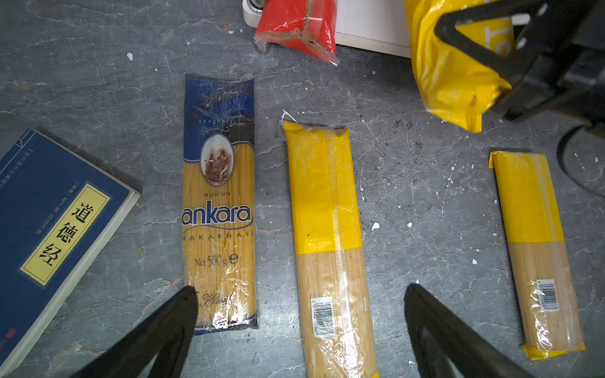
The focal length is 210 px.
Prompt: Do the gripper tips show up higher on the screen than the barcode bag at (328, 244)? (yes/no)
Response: no

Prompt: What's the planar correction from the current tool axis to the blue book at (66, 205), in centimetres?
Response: left 24.1 cm; down 3.3 cm

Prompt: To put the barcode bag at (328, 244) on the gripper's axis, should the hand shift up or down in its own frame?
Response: down

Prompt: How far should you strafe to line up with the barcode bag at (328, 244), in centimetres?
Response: right 3.4 cm

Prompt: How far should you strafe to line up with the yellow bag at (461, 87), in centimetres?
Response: right 13.2 cm

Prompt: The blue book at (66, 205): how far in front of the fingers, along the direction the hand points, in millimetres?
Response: 126 mm

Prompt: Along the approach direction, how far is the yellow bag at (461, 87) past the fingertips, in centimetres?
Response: 12.3 cm

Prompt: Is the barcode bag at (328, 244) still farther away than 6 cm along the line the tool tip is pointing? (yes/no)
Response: yes

